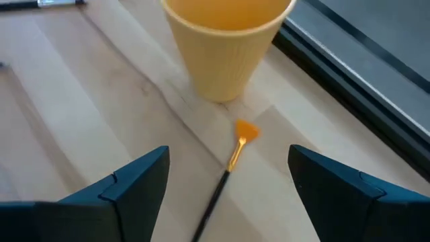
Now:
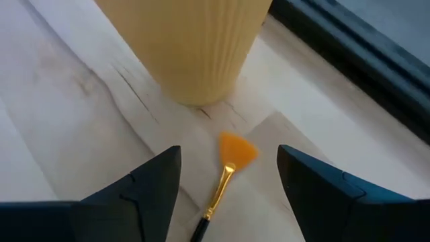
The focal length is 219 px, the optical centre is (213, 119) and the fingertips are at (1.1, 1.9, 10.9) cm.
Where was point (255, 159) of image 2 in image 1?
[259, 136]
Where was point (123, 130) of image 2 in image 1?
[171, 117]
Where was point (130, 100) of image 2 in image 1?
[175, 98]
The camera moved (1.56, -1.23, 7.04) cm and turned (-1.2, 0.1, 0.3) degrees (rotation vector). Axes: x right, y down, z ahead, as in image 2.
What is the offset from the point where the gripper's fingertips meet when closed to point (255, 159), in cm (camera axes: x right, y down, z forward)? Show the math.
Same point in image 1: (259, 136)
Lens distortion: small
Without the rotation = (259, 136) rotated by (1.2, -0.1, -0.3) degrees = (259, 131)
Parallax in y = 131 − 159 = -28 px
Pixels from centre = 131 − 119 = 12 px
Depth = (focal length × move down − pixels from centre × move ahead) / parallax = (219 × (-1.23) − 12 × 7.04) / (-28) = (-269.37 − 84.48) / (-28) = -353.85 / (-28) = 12.6 cm
Right of the camera = (x − centre x) × depth / focal length = (255 − 213) × 12.6 / 219 = 2.4 cm
Down from the camera = (y − centre y) × depth / focal length = (159 − 119) × 12.6 / 219 = 2.3 cm
From the fingertips = (right, down, depth) − fingertips = (2.4, 2.3, 12.6) − (1.1, 1.9, 10.9) = (1.3, 0.4, 1.7) cm
Would closing now pinch that exact spot? maybe
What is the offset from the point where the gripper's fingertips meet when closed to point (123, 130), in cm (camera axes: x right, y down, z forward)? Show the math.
Same point in image 1: (171, 117)
Lens distortion: small
Without the rotation = (171, 117) rotated by (1.2, -0.1, -0.3) degrees = (171, 113)
Parallax in x = 171 − 123 = 48 px
Pixels from centre = 171 − 213 = -42 px
Depth = (focal length × move right − pixels from centre × move ahead) / parallax = (219 × 1.56 − (-42) × 7.04) / 48 = (341.64 − (-295.68)) / 48 = 637.32 / 48 = 13.3 cm
Right of the camera = (x − centre x) × depth / focal length = (123 − 213) × 13.3 / 219 = -5.5 cm
Down from the camera = (y − centre y) × depth / focal length = (130 − 119) × 13.3 / 219 = 0.7 cm
From the fingertips = (right, down, depth) − fingertips = (-5.5, 0.7, 13.3) − (1.1, 1.9, 10.9) = (-6.6, -1.2, 2.4) cm
Would closing now pinch that exact spot? no
